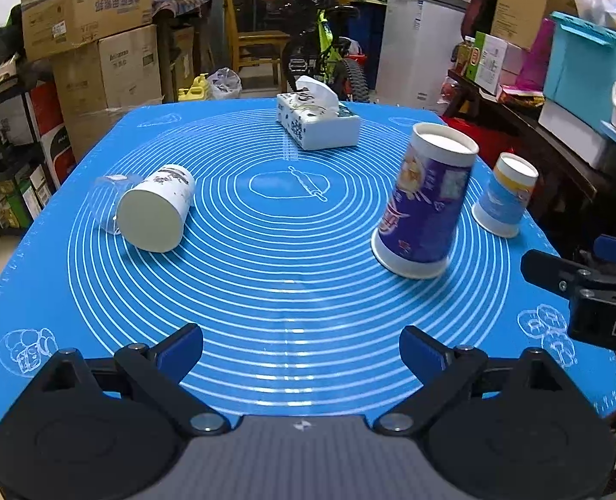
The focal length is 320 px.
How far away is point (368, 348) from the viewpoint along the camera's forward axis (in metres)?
0.229

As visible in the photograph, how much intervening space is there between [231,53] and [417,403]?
2234 mm

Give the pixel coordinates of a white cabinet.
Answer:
(419,48)

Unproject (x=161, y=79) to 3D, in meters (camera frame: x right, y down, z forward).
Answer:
(-0.645, -0.755, 1.170)

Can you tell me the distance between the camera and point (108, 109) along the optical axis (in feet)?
2.774

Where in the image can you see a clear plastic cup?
[109, 194]

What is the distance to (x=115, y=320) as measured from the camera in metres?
0.227

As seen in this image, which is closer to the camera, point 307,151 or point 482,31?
point 307,151

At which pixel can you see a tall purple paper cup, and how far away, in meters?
(426, 203), 0.239 meters

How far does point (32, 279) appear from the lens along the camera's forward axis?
0.242 meters

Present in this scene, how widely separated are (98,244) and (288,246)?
203 mm

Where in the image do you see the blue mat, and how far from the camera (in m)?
[286, 280], 0.274 m

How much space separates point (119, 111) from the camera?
34.86 inches

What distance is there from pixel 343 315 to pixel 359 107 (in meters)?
0.509

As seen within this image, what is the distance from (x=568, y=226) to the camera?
67.0cm

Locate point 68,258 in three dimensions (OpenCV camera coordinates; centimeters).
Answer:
(-25.2, 0.9, 27.0)

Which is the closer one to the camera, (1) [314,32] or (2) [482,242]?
(2) [482,242]

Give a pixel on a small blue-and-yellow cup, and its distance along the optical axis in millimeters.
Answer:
(505, 194), 311 millimeters

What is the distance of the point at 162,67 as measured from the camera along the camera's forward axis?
1.135 metres

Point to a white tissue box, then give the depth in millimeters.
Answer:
(316, 121), 418 millimeters

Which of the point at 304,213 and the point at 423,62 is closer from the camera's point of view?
the point at 304,213

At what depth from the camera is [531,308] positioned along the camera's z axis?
261 mm

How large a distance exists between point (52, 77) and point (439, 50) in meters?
1.647
